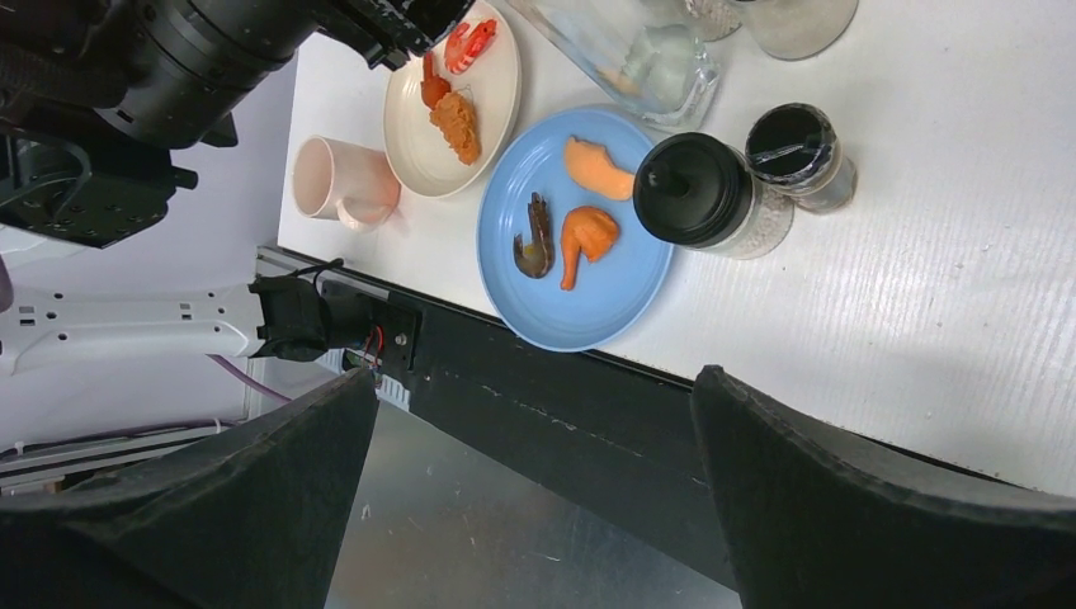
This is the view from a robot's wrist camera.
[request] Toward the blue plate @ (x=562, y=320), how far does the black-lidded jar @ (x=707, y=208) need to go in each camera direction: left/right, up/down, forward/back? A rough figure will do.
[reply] left 7 cm, down 6 cm, forward 19 cm
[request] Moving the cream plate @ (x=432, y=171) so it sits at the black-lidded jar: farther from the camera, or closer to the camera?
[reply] closer
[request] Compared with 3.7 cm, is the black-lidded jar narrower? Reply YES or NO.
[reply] NO
